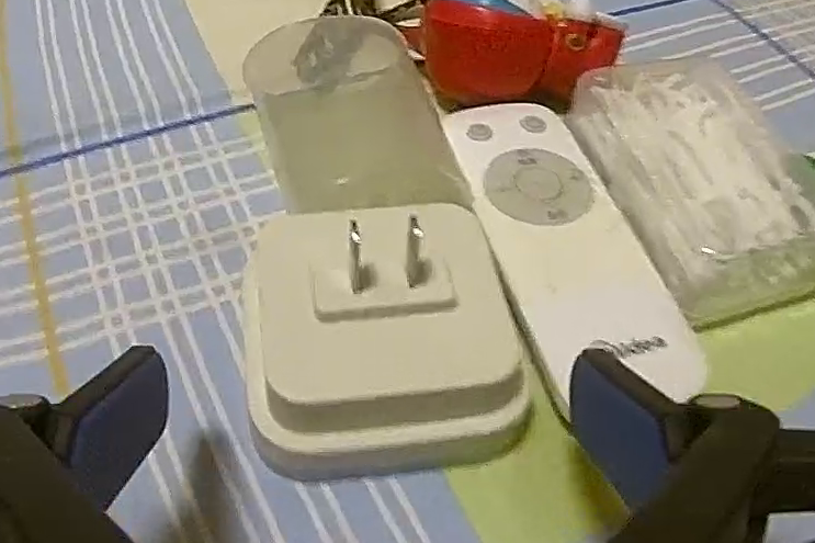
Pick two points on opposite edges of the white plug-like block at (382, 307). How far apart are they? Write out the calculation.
True span: about 6.3 cm
Edges: (375, 208), (394, 471)
Span in pixels = sqrt((394 - 375)^2 + (471 - 208)^2) = 264 px
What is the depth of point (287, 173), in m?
0.243
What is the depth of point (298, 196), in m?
0.235
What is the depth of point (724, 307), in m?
0.208
